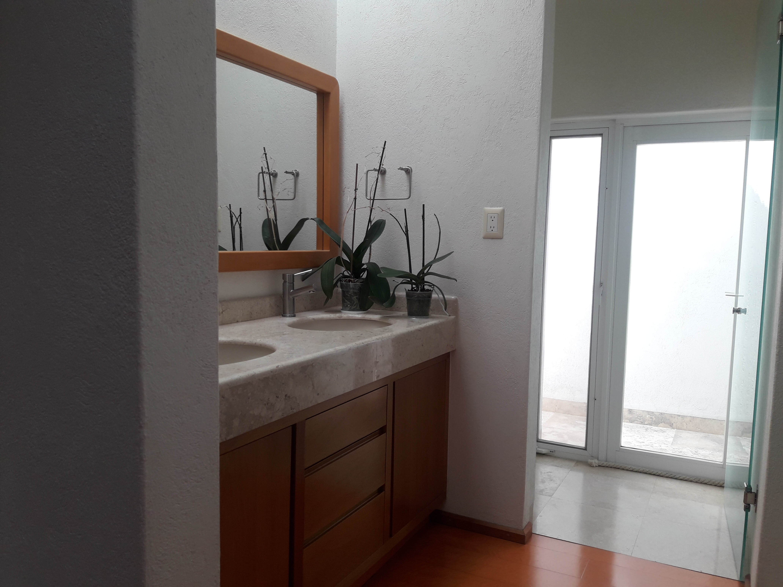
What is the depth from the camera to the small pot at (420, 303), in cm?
253.2
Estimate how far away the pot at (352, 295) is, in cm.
264.1
